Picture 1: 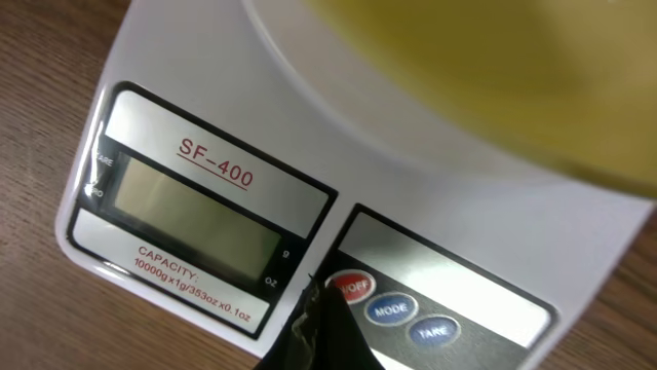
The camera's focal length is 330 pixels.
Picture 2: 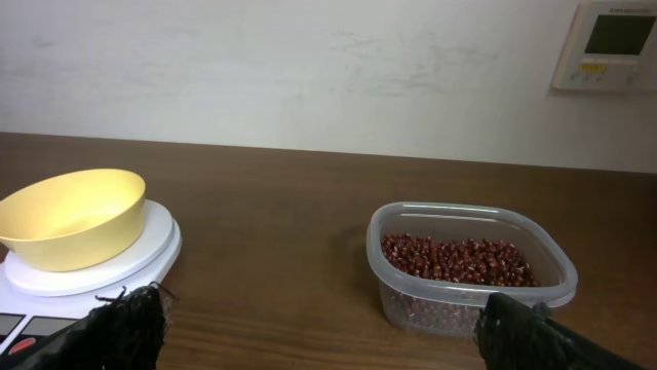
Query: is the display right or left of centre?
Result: right
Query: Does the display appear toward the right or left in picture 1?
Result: left
